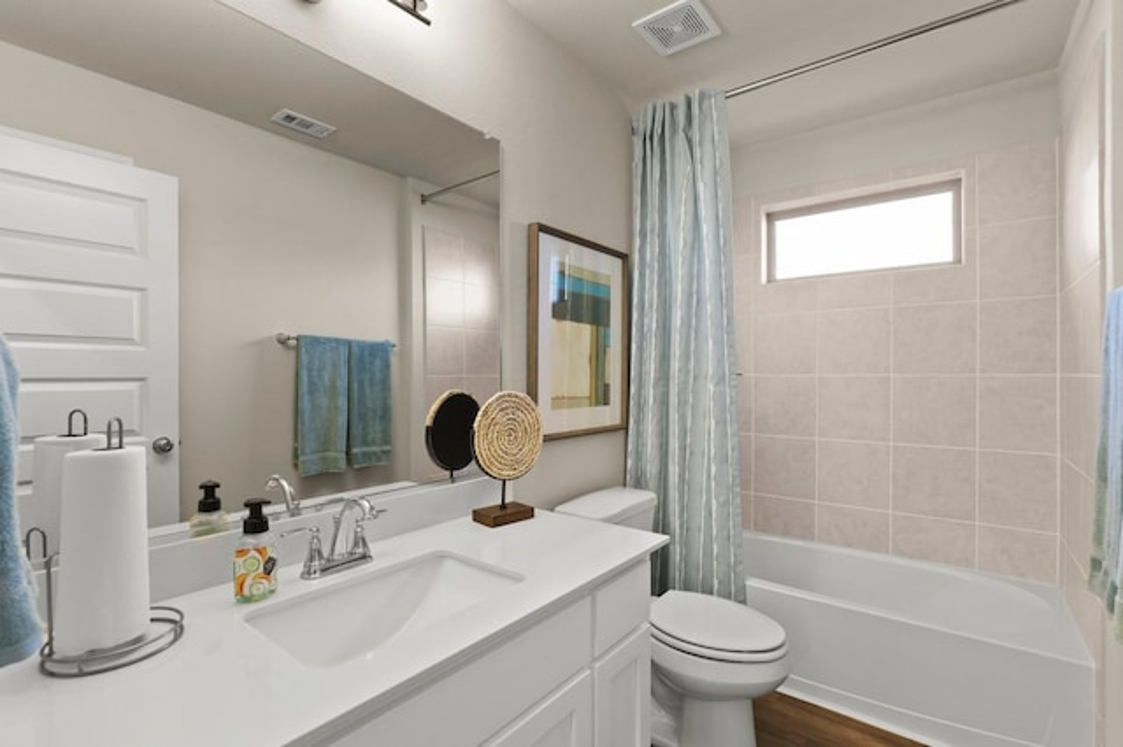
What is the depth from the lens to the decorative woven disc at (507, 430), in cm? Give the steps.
Opposite edges: (506, 390), (506, 482)
Physical size parallel to the image plane: about 26.7 cm
Size in the image = 482 - 390 = 92 px
Focal length: about 530 px
Depth = focal length * physical size / size in the image = 530 * 26.7 / 92 = 153.8 cm
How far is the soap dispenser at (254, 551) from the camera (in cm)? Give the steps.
Opposite edges: (255, 498), (254, 602)
Physical size parallel to the image plane: about 19.1 cm
Size in the image = sqrt((255 - 254)^2 + (602 - 498)^2) = 104 px
Depth = focal length * physical size / size in the image = 530 * 19.1 / 104 = 97.3 cm
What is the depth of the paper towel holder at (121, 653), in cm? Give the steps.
Opposite edges: (45, 617), (185, 617)
Physical size parallel to the image plane: about 19.6 cm
Size in the image = 185 - 45 = 140 px
Depth = focal length * physical size / size in the image = 530 * 19.6 / 140 = 74.2 cm
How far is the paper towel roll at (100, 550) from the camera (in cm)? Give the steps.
Opposite edges: (102, 449), (102, 648)
Physical size parallel to the image plane: about 28.0 cm
Size in the image = 648 - 449 = 199 px
Depth = focal length * physical size / size in the image = 530 * 28.0 / 199 = 74.6 cm
